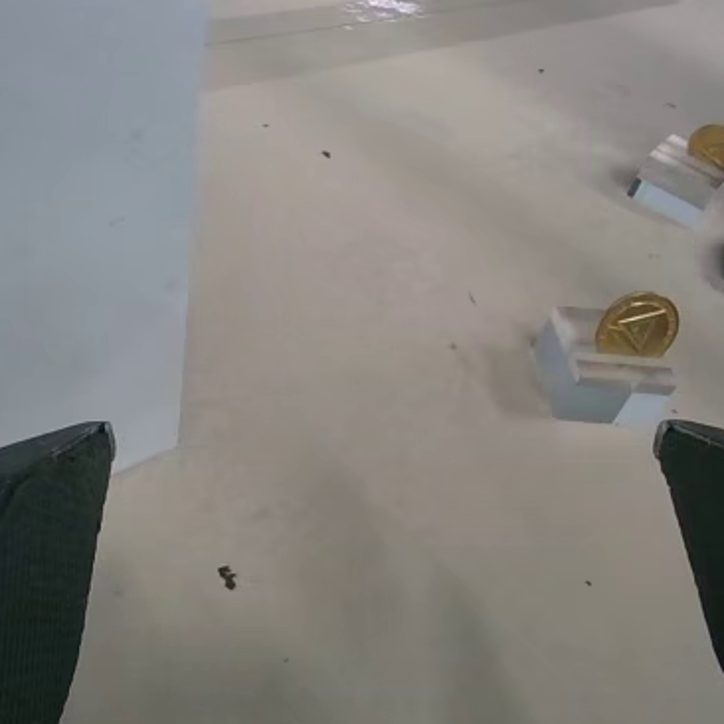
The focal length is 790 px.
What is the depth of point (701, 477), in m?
0.093
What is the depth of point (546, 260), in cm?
27.7
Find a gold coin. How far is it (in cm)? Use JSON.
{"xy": [641, 321], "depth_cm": 21.5}
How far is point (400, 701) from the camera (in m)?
0.157
